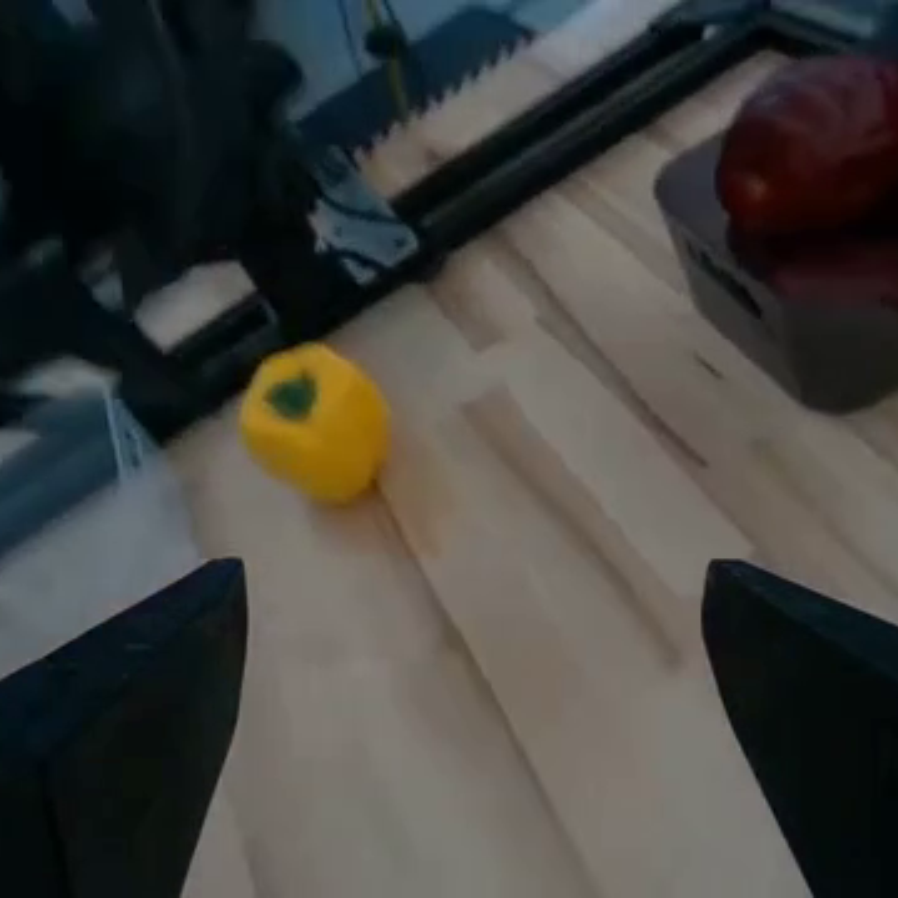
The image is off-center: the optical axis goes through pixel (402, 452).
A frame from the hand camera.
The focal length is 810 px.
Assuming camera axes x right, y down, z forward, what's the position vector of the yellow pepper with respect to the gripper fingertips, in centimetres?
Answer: (-5.9, -3.9, 31.8)
